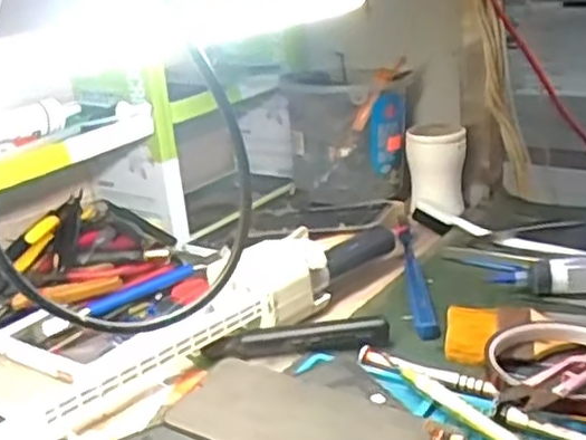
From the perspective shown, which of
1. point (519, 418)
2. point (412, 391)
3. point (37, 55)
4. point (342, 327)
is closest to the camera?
point (519, 418)

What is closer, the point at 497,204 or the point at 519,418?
the point at 519,418

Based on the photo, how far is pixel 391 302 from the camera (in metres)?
0.55

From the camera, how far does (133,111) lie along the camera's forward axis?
0.59 m

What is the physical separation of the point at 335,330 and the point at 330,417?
9.0 centimetres

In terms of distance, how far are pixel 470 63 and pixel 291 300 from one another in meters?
0.35

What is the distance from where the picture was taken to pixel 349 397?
1.384ft

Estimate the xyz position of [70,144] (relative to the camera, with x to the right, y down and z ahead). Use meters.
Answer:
(-0.179, -0.061, 0.612)

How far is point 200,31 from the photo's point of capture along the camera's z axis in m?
0.52

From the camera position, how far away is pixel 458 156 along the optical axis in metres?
0.68

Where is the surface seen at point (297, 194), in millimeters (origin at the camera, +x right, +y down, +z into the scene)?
(4, -24, 730)

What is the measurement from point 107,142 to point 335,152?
20.5 cm

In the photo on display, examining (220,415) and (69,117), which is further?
(69,117)

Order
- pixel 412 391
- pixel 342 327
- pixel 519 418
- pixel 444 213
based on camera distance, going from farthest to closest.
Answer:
pixel 444 213 > pixel 342 327 > pixel 412 391 > pixel 519 418

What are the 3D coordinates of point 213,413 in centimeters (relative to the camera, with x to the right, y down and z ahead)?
(-4.3, 10.5, 41.2)

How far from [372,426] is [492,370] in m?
0.08

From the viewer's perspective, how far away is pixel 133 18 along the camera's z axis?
51.3 centimetres

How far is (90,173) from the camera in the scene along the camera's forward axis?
696 millimetres

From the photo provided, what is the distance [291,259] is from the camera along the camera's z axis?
1.731 ft

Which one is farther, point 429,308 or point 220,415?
point 429,308

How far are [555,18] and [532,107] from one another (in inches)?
5.44

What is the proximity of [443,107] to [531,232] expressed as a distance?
223 mm

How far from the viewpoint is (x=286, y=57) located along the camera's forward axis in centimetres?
75.6
